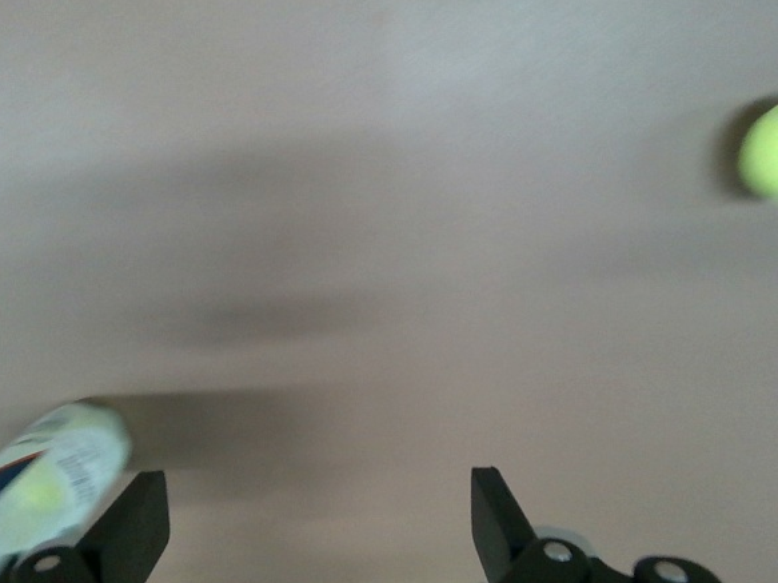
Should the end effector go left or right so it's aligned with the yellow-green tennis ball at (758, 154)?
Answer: Right.
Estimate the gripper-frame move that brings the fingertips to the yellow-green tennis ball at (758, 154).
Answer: 26.7 centimetres to the right; 12.6 centimetres up; 17.2 centimetres forward.
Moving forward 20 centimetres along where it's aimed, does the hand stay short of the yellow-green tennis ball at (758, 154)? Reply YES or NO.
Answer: NO.
